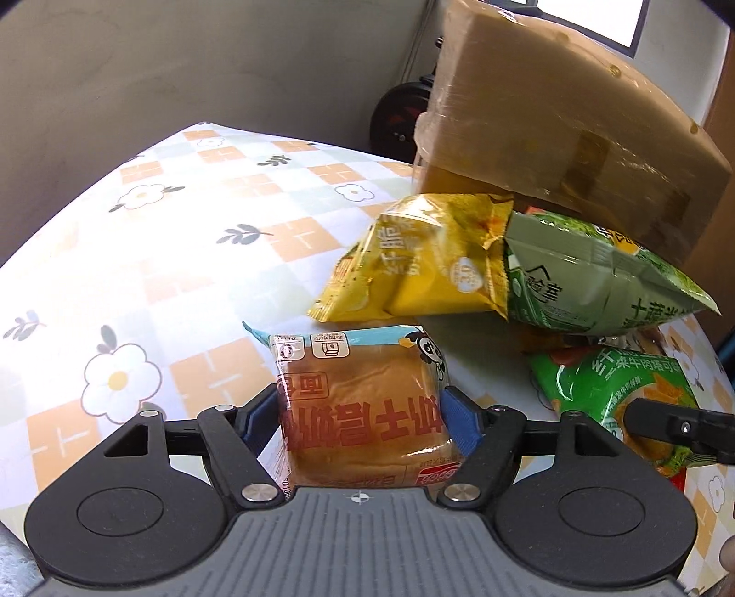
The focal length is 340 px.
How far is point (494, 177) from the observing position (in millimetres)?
254

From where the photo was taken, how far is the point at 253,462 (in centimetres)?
7.4

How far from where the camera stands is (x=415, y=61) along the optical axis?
4.011 ft

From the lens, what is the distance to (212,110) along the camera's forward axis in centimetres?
88.2

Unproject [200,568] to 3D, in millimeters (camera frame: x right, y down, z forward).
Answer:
(-26, 40, 40)

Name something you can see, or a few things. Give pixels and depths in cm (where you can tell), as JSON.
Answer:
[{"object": "yellow bag", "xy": [414, 267], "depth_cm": 22.7}, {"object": "clear-wrapped bread packet", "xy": [363, 413]}, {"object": "flowered tablecloth", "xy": [184, 239], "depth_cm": 27.9}]

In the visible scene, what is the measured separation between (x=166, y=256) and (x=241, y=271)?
0.072 metres

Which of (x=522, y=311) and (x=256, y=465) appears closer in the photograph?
(x=256, y=465)

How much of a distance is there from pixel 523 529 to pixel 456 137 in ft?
0.853

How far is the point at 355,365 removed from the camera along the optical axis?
0.450 feet

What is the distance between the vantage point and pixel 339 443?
0.122m

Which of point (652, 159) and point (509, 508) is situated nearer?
point (509, 508)

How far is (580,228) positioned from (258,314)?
0.696ft

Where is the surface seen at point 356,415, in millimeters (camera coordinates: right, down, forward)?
(-4, 36, 127)

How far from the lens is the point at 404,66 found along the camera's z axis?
1253 mm

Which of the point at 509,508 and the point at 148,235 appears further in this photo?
the point at 148,235

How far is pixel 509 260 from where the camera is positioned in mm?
186

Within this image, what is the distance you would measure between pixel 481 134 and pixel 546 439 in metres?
0.226
